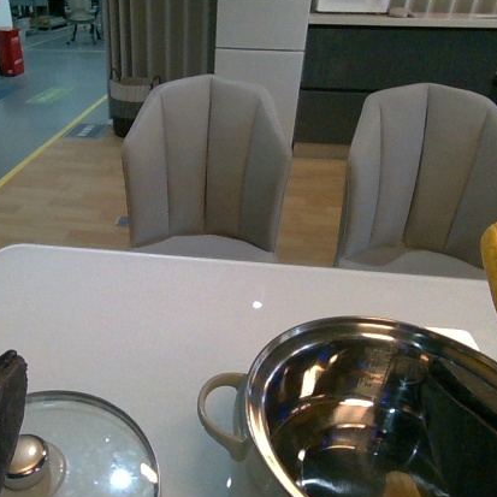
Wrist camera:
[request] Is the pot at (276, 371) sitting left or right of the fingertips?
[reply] right
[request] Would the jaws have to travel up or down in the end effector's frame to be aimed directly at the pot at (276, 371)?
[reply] down
